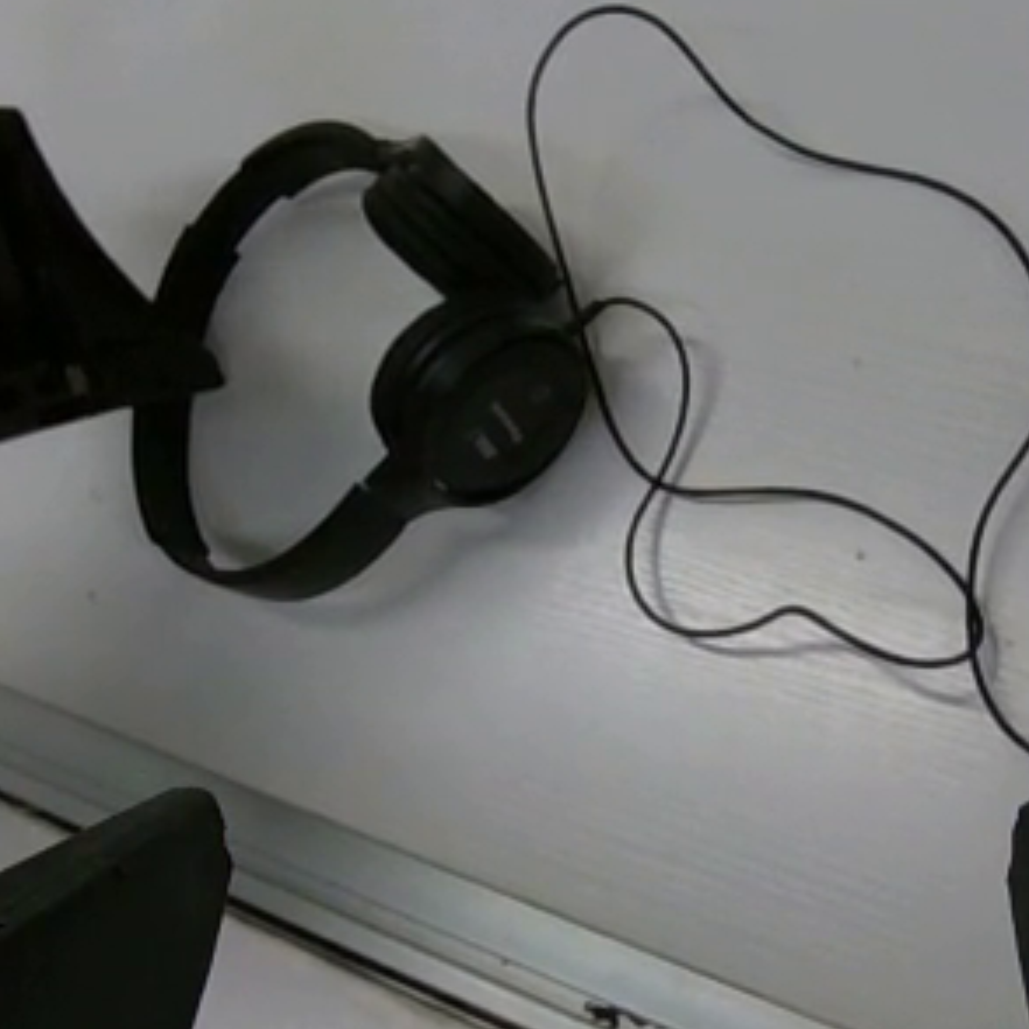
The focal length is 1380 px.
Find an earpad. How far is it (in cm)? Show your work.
Location: (435, 218)
Edges: (383, 170), (526, 299)
Span in pixels = √((526 − 383)² + (299 − 170)²) = 193 px
Real span ≈ 5.9 cm
Distance from the camera = focal length × real span / span in pixels = 1380 × 5.9 / 193 = 42.2 cm
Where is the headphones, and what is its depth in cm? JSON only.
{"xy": [481, 386], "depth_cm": 41.7}
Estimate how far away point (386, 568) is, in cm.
48.6
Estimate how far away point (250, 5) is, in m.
0.552
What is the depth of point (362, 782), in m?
0.476
